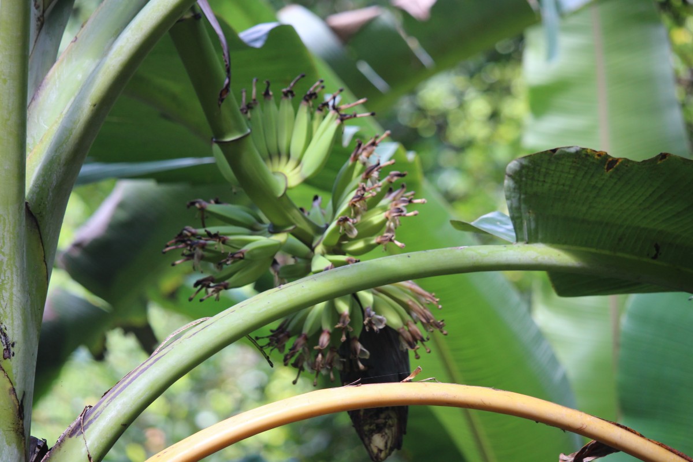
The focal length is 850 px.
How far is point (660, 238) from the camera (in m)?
0.966
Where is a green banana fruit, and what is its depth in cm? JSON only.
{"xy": [270, 124], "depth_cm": 107.1}
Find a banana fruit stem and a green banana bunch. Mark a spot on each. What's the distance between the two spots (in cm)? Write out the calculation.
Banana fruit stem: pixel (235, 130), depth ~ 94.3 cm
Green banana bunch: pixel (295, 128), depth ~ 107.3 cm
Gap across the image ~ 6.2 cm
Depth gap = 107.3 - 94.3 = 13.0 cm
Straight-line distance = sqrt(gap across the image**2 + depth gap**2) = sqrt(6.2**2 + 13.0**2) = 14.4 cm
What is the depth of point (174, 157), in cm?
138.7
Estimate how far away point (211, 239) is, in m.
0.964
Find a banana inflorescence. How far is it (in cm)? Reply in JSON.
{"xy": [330, 246], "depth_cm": 101.1}
